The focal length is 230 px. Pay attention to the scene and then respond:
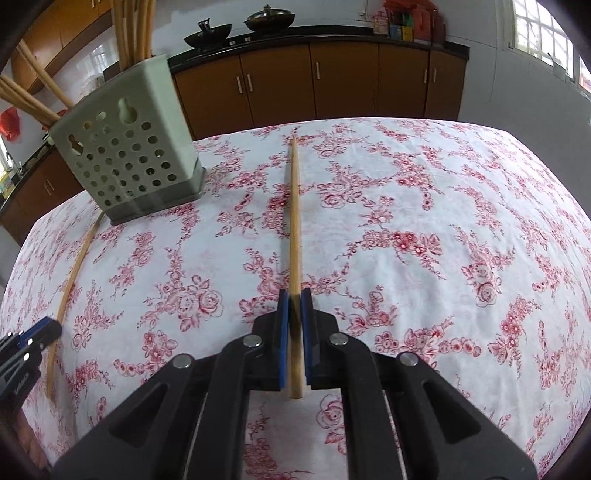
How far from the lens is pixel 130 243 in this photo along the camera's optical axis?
0.178 meters

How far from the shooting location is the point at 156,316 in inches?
5.13

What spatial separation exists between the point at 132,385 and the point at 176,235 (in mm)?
128

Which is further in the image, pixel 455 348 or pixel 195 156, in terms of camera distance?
pixel 195 156

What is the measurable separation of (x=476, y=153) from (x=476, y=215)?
15.7 cm

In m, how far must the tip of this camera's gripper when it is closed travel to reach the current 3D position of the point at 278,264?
0.031

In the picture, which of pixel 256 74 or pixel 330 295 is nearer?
pixel 330 295

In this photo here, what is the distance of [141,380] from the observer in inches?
3.95

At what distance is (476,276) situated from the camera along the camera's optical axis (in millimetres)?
121

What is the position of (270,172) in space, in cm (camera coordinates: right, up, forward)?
(-2.4, 6.8, 22.0)

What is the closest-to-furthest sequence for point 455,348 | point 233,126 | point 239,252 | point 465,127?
1. point 455,348
2. point 239,252
3. point 465,127
4. point 233,126

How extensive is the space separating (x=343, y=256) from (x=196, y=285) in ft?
0.335

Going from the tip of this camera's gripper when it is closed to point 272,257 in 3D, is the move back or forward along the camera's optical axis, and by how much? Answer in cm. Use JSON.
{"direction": "forward", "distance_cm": 2.4}

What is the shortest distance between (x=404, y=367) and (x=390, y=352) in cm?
4.9

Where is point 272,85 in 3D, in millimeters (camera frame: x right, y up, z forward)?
(-124, 861, 1041)

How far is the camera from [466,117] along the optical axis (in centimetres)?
113.9

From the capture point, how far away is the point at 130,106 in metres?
0.118

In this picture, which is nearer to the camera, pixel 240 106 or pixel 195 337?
pixel 195 337

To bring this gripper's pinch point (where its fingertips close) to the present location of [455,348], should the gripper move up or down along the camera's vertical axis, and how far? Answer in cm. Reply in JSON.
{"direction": "down", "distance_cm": 2.6}

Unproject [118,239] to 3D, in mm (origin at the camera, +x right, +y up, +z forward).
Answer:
(-184, 1, 185)

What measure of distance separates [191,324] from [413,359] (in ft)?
0.408

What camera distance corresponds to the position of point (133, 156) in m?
0.153

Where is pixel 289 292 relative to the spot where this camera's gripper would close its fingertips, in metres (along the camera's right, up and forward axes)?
(-0.004, 0.006, 0.003)

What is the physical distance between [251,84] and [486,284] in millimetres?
1319

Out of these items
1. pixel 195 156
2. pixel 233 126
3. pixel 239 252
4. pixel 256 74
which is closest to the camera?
pixel 239 252

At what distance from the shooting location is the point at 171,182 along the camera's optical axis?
0.187 m

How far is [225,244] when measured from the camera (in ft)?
0.540
